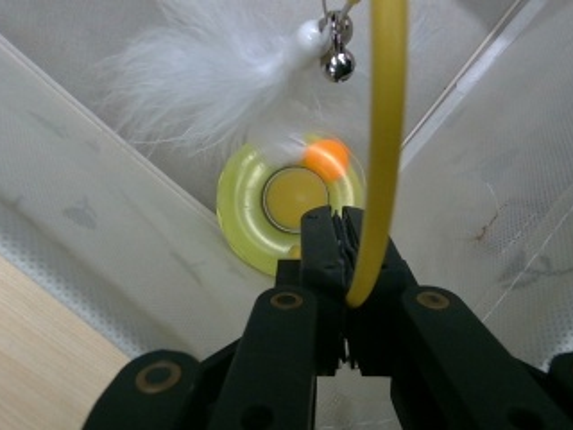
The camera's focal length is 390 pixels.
Need the closer of the point at (160, 176) and the orange ball to the camera.
Of the point at (160, 176) and the orange ball, the shallower in depth is the orange ball.
Where in the image do you see the white feather, and how far from the camera (in inches)?
(196, 81), 10.2 inches
Please compute the straight-line distance between the point at (13, 321) and the point at (527, 307). Report lengths in inches.
Straight-line distance, the point at (13, 321) to the point at (527, 307): 12.3 inches.
